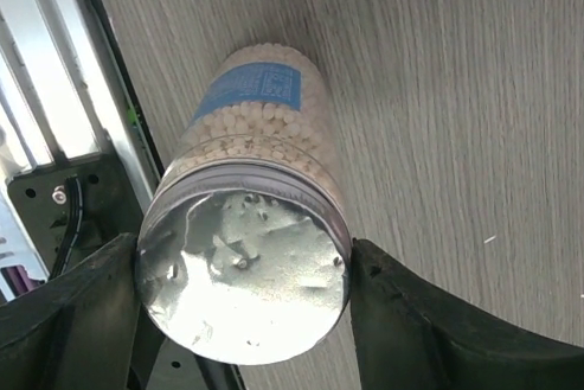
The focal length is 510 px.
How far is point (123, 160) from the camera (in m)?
0.287
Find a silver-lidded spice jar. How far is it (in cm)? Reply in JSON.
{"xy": [245, 242], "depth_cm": 12.5}
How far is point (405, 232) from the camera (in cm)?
28.9
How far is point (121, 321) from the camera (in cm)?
12.4
